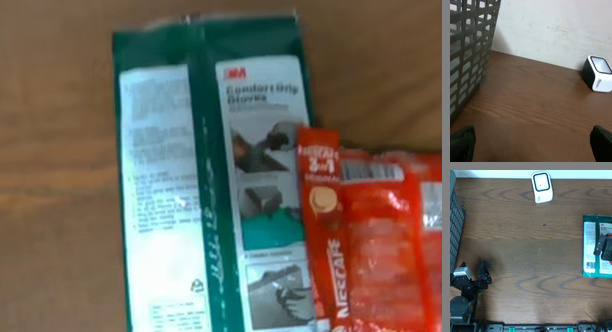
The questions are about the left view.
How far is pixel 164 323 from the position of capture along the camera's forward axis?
305mm

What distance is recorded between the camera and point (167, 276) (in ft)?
1.024

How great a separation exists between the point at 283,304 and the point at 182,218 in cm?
8.1

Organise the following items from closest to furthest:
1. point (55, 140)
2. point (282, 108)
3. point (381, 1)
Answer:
point (282, 108)
point (55, 140)
point (381, 1)

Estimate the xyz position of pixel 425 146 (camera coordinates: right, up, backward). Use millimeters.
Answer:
(150, 15, -384)

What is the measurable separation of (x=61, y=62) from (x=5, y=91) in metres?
0.051

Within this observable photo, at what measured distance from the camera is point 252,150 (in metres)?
0.331

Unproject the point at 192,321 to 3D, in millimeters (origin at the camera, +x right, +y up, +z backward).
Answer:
(-17, -93, -305)

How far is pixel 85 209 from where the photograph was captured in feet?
1.186

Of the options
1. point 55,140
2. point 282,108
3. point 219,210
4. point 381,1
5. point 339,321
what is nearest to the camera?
point 339,321

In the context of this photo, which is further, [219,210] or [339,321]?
[219,210]

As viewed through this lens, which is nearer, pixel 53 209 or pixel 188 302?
pixel 188 302

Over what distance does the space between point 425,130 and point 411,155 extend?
4.1 cm

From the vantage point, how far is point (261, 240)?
316mm

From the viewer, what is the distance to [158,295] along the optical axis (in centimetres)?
30.9

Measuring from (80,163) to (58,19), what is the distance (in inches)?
5.23

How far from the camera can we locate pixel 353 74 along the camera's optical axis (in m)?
0.404

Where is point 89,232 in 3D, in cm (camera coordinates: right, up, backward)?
(-9.4, -4.7, -35.6)

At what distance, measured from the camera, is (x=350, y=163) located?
341mm

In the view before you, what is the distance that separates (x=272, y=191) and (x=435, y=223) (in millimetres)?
104

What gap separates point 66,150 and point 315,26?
0.223m

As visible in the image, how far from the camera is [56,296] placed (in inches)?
13.40

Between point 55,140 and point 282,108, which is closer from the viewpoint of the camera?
point 282,108
